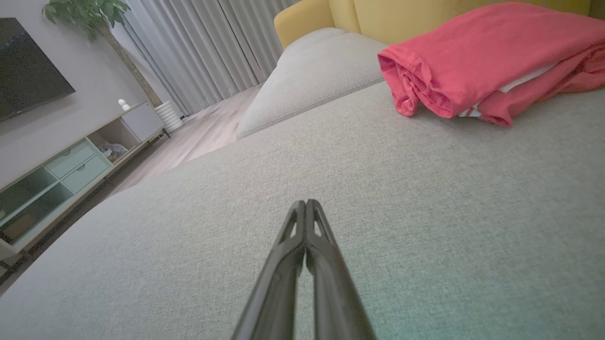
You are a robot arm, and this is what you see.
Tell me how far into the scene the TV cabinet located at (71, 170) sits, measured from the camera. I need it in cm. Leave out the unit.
176.4
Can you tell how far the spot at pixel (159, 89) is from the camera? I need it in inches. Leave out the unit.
133.2
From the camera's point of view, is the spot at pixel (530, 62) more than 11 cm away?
yep
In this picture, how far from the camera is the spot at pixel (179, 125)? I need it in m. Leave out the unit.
3.169
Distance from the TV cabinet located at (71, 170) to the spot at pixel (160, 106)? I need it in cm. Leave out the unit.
150.1
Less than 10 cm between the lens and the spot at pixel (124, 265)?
nope
